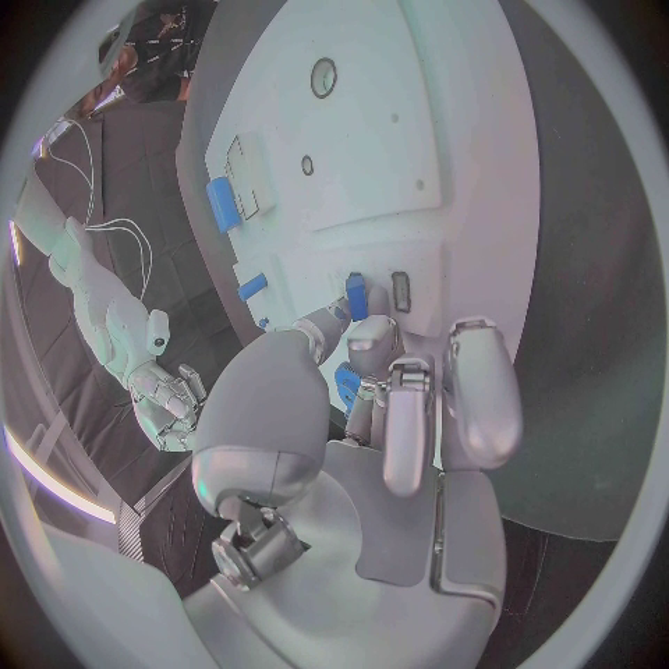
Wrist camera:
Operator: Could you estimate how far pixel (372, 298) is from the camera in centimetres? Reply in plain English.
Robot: Roughly 12.4 centimetres.
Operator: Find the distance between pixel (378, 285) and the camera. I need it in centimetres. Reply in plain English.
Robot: Around 12.8 centimetres.
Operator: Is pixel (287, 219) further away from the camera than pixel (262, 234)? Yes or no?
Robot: no
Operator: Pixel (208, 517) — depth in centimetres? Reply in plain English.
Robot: I'd say 62.1 centimetres.
